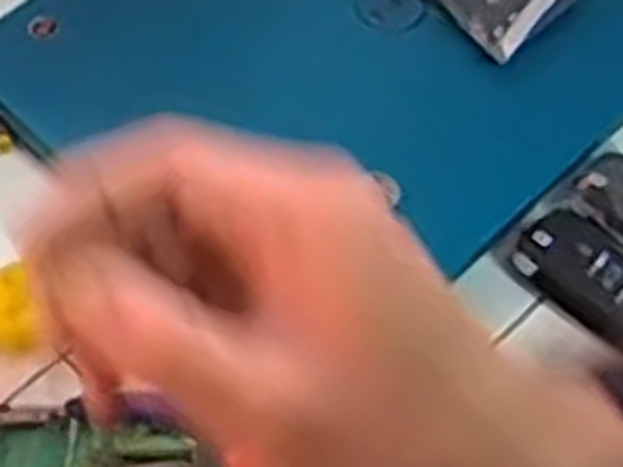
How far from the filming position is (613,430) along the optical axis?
1.011ft

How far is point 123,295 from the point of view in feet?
0.925

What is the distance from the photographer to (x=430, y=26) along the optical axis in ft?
1.949

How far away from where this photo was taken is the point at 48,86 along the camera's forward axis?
0.597 metres

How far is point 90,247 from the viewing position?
284 millimetres

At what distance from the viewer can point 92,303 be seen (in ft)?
0.928

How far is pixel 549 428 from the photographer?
30.2cm

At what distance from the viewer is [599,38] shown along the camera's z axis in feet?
1.977

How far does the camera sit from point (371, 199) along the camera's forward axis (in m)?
0.296
